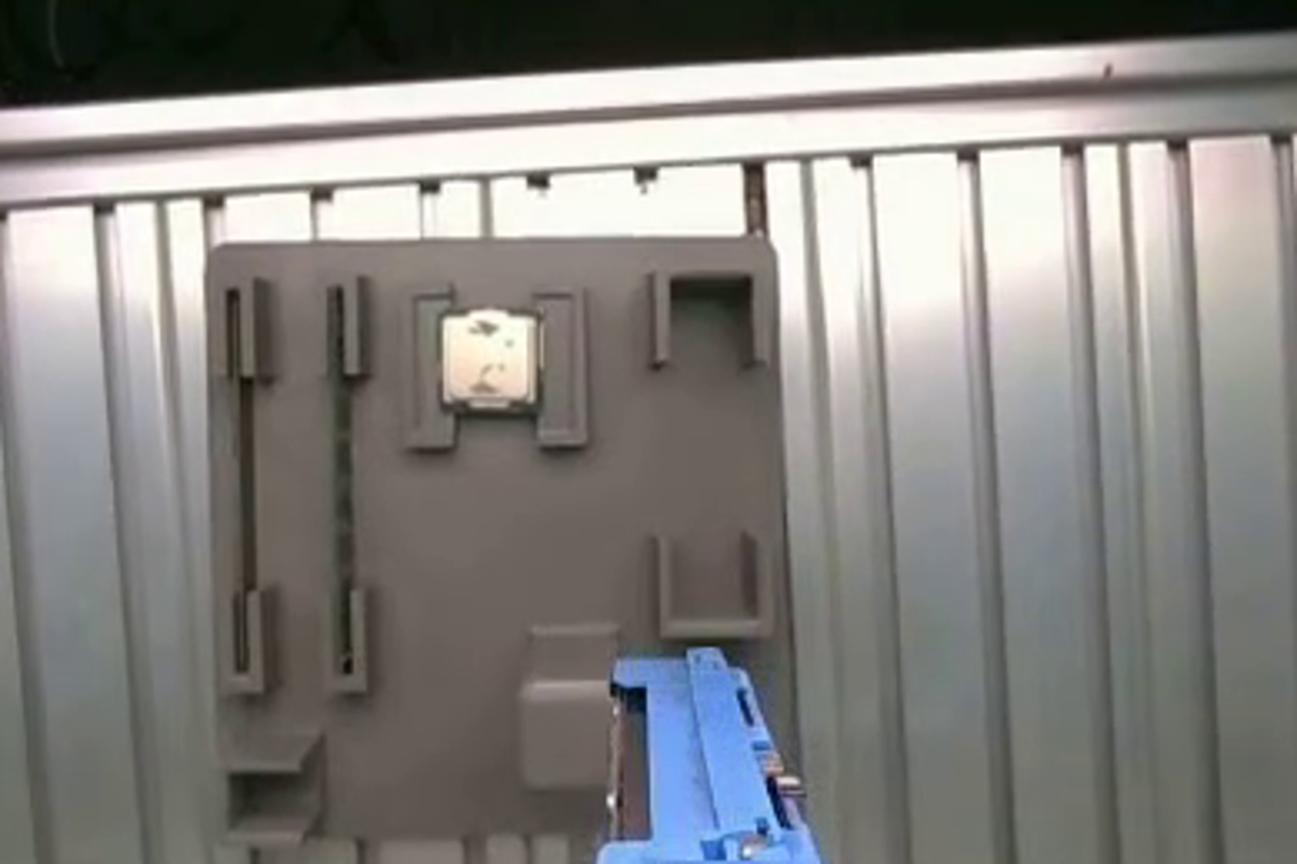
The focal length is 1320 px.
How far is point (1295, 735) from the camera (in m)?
0.498
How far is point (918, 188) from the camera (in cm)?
48.9
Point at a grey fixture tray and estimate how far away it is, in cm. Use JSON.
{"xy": [405, 638], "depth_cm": 48.0}
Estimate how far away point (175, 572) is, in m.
0.488
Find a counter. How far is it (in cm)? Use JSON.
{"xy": [1235, 502], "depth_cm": 49.5}
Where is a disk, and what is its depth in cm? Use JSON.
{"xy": [698, 765], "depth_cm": 18.3}
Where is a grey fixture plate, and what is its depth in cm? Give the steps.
Position in the image: (485, 638)
Endpoints: (492, 240), (503, 830)
Apparent size = sqrt((503 - 492)^2 + (830 - 240)^2) = 590 px
Physical size ≈ 21.6 cm
Depth = focal length * physical size / apparent size = 1320 * 21.6 / 590 = 48.3 cm
